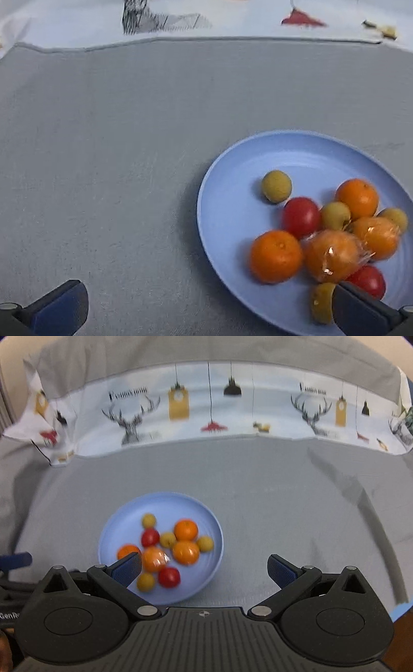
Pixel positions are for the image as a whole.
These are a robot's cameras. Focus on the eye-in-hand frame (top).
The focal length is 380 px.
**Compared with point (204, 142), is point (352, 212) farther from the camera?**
Nope

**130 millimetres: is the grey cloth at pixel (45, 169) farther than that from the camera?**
Yep

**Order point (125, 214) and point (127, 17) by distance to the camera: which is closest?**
Point (125, 214)

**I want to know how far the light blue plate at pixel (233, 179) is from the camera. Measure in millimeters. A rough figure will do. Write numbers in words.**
Three hundred nineteen millimetres

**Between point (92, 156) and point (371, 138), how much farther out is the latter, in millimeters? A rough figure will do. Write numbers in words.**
Fifty-nine millimetres

